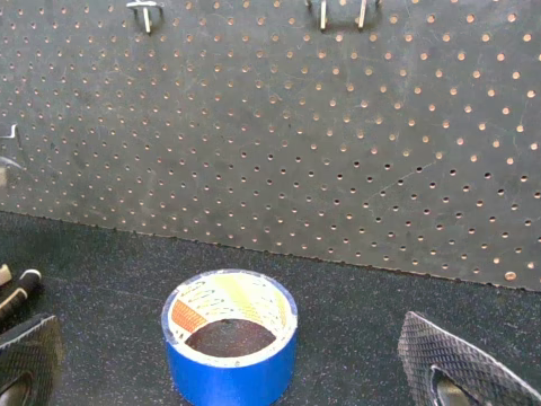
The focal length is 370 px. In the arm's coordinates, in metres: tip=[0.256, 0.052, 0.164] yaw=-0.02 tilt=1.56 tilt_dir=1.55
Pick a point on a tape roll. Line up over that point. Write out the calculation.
Tape roll: pixel (227, 294)
Spot straight below the gripper: below the picture
Error right in the picture: about -0.009 m
Error up in the picture: about 0.151 m
Picture right, in the arm's axes = (cos(yaw), sin(yaw)) = (cos(-0.02), sin(-0.02)) = (1.000, -0.020)
Picture up, in the arm's axes = (-sin(yaw), cos(yaw)) = (0.020, 1.000)
Move = error right * picture right + error up * picture up = -0.009 * (1.000, -0.020) + 0.151 * (0.020, 1.000) = (-0.006, 0.151) m
Goal = tip + move = (0.256, 0.052) + (-0.006, 0.151) = (0.250, 0.203) m
Length of the move = sqrt((-0.006)^2 + 0.151^2) = 0.151 m
Lined up before the move (within 0.02 m)? 0.151 >= 0.02, so no
